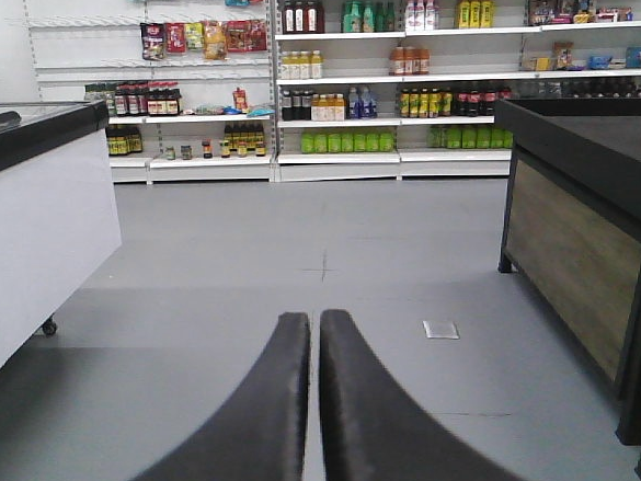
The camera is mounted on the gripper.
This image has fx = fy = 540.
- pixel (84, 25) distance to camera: 3.9 m
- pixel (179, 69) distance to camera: 4.0 m
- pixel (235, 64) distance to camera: 4.0 m
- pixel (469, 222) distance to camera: 3.1 m
